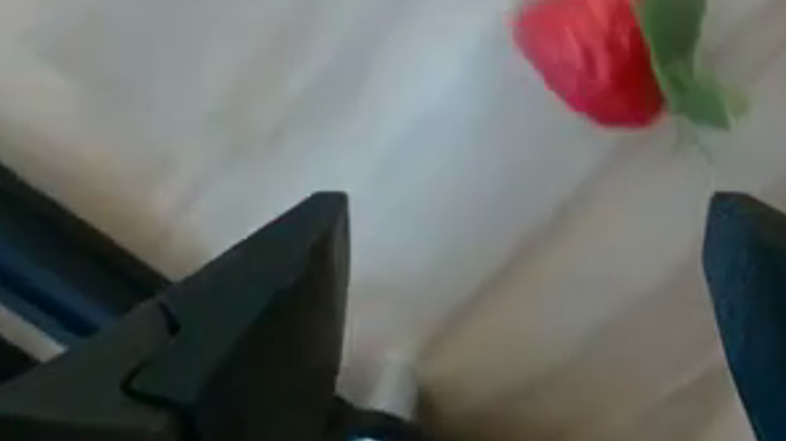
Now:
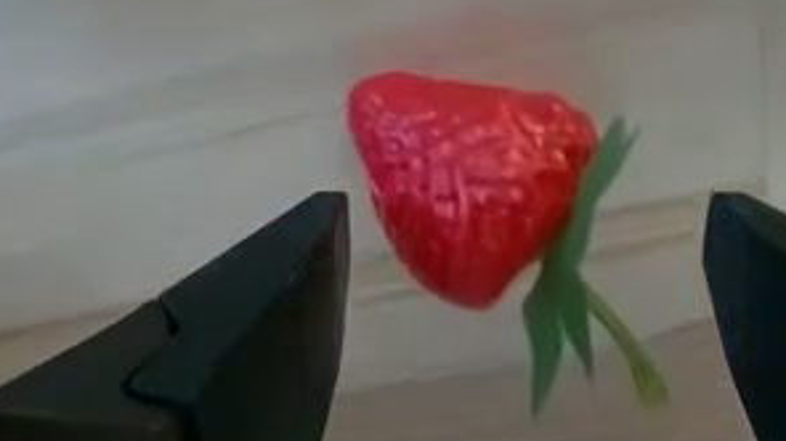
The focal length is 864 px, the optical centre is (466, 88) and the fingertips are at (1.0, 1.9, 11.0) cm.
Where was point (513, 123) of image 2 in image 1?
[595, 0]
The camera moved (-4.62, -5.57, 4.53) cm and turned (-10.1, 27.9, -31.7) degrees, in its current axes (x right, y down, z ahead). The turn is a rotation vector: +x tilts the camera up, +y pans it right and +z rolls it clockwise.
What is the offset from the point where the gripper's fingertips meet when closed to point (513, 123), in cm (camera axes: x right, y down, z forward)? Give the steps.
In image 1: (595, 0)
Lens distortion: small
Without the rotation = (595, 0) rotated by (10.1, -27.9, 31.7) degrees = (256, -192)
Shift in y = -192 - 123 = -315 px
Pixels from centre = -192 - 88 = -280 px
Depth = (focal length · move down - pixels from centre · move ahead) / shift = (864 · (-5.57) - (-280) · 4.53) / (-315) = (-4812.48 - (-1268.4)) / (-315) = -3544.08 / (-315) = 11.3 cm
Right of the camera = (x - centre x) · depth / focal length = (513 - 466) · 11.3 / 864 = 0.6 cm
Down from the camera = (y - centre y) · depth / focal length = (123 - 88) · 11.3 / 864 = 0.5 cm
Offset = (right, down, depth) - fingertips = (0.6, 0.5, 11.3) - (1.0, 1.9, 11.0) = (-0.4, -1.4, 0.3) cm
Would the fingertips close on that exact spot? maybe
